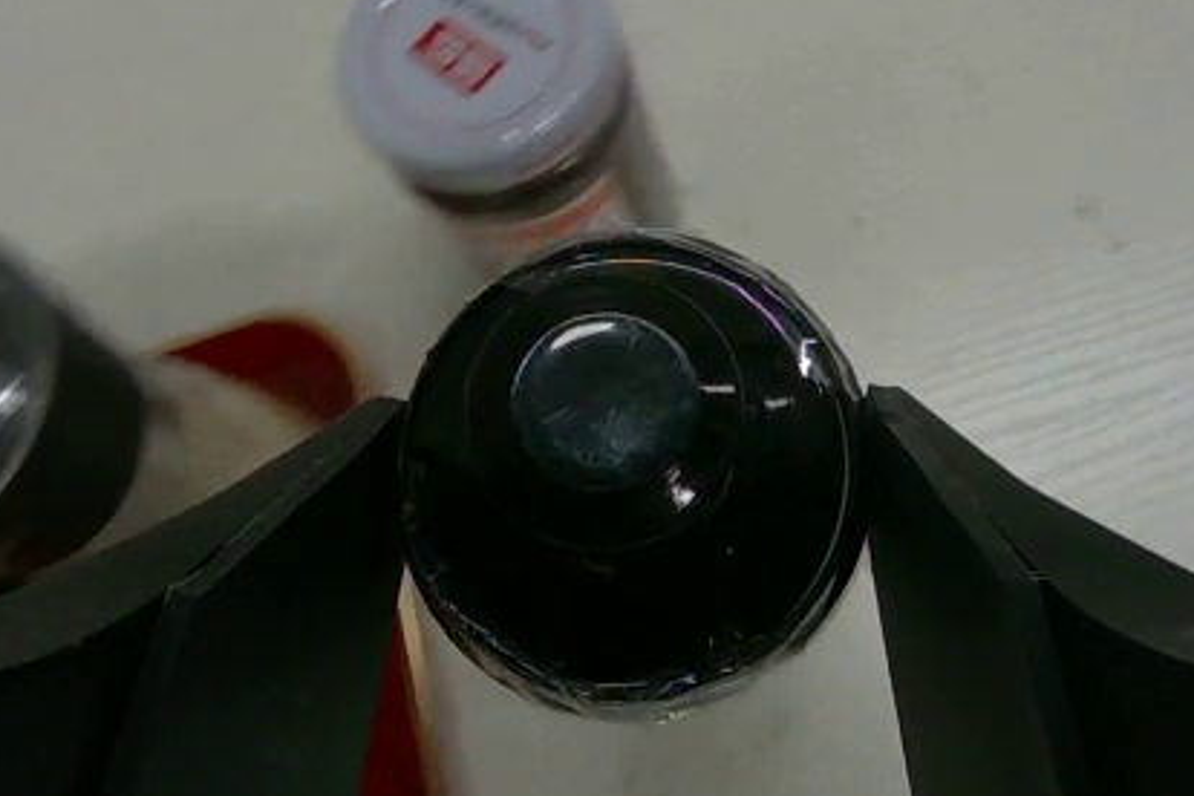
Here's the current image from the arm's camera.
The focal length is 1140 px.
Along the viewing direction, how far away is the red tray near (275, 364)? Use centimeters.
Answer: 31.6 cm.
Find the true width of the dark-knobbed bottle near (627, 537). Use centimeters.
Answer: 5.3 cm.
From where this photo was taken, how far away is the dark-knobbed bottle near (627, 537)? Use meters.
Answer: 0.125 m.
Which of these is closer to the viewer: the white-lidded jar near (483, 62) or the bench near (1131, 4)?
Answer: The white-lidded jar.
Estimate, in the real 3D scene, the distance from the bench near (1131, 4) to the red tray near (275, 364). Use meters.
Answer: 0.265 m.
